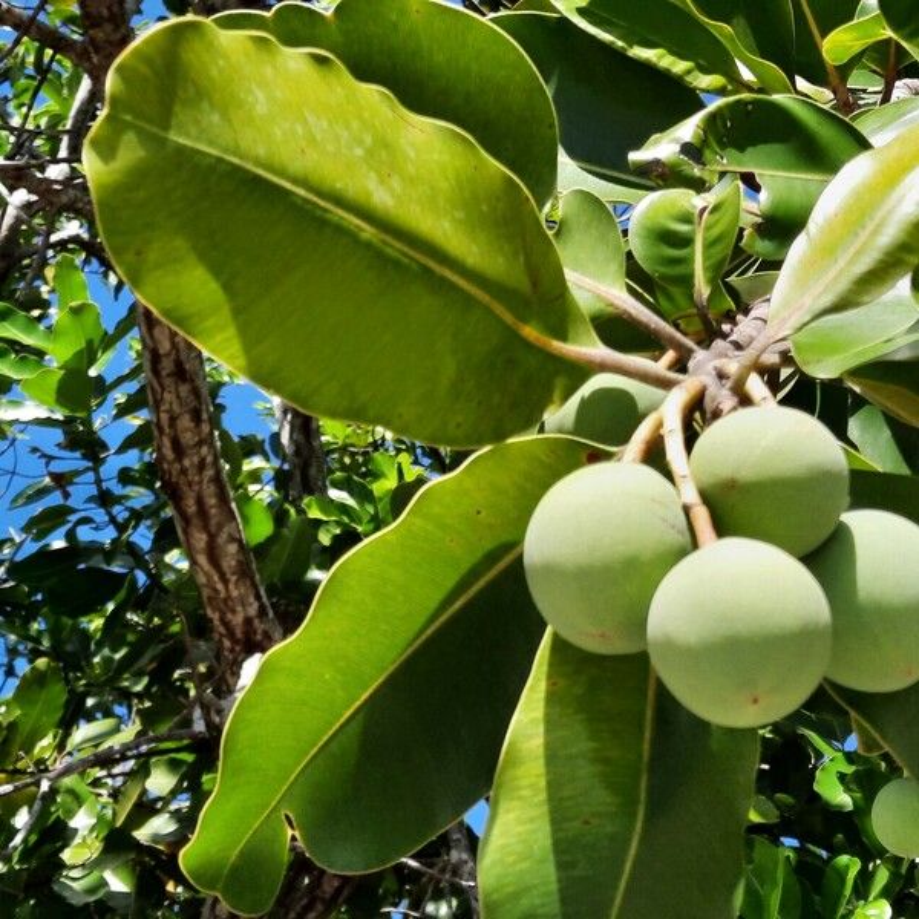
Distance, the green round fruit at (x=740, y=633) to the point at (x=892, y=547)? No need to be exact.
About 4 centimetres.
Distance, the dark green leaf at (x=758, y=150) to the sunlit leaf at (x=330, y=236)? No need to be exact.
About 17 centimetres.
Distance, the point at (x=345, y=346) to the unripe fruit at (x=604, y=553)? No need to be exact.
About 8 centimetres.
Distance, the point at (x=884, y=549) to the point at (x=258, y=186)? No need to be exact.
About 15 centimetres.
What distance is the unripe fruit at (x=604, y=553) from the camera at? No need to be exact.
About 41 centimetres.
